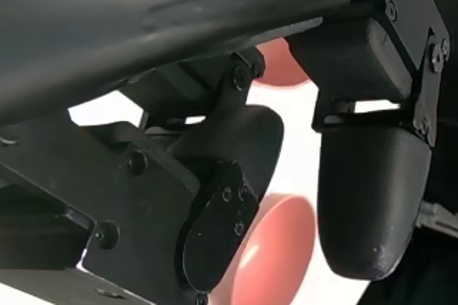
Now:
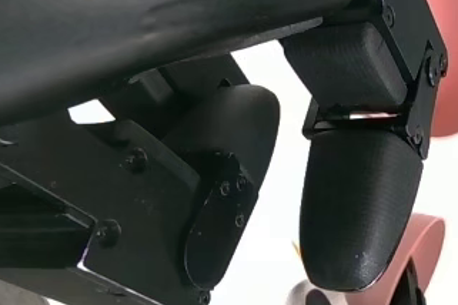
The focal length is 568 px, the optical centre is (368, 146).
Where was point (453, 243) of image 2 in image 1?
hidden
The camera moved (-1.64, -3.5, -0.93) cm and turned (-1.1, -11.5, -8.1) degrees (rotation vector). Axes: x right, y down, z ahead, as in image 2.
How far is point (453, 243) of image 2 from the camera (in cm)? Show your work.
In image 1: hidden, so can't triangulate
Estimated depth ~ 69.3 cm
